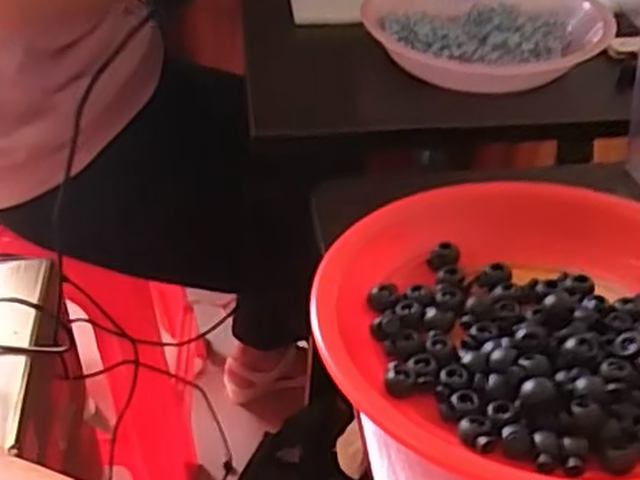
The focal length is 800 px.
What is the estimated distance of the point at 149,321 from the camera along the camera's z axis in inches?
40.45

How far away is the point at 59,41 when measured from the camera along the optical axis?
0.833 metres

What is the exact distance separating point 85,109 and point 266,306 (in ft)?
1.188

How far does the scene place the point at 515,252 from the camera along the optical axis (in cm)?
47.9

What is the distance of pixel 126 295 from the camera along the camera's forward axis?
1004 millimetres

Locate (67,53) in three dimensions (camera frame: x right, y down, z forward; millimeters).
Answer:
(-264, -189, 856)

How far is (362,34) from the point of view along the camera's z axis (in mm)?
774

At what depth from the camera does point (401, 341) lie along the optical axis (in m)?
0.414

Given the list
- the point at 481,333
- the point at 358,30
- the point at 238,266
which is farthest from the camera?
the point at 238,266

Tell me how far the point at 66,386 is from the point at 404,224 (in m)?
0.592

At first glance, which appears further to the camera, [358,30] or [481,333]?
[358,30]

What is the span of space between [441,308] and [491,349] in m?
0.042

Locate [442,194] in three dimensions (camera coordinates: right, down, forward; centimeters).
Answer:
(7.1, -2.4, 49.9)

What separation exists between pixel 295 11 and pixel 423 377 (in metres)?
0.512

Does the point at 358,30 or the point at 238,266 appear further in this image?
the point at 238,266

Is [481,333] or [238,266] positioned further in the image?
[238,266]

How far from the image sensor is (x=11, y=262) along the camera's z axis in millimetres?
899

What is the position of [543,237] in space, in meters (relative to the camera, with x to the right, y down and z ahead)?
(0.127, 0.002, 0.483)

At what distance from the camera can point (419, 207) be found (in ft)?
1.623

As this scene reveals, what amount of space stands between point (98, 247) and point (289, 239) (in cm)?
24.5

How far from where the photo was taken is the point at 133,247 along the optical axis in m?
1.019

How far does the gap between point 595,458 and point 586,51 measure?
0.386 m

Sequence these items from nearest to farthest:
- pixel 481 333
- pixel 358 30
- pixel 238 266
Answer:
pixel 481 333 < pixel 358 30 < pixel 238 266
